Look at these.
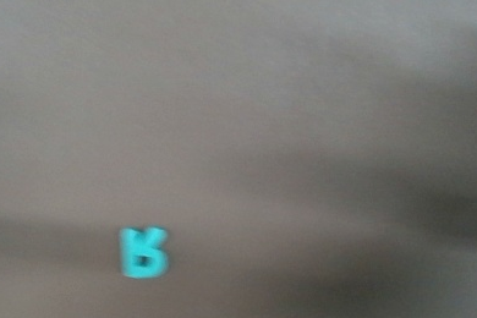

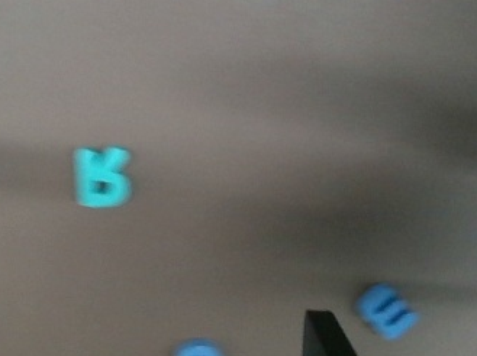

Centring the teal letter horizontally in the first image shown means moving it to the right.
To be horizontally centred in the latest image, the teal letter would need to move right.
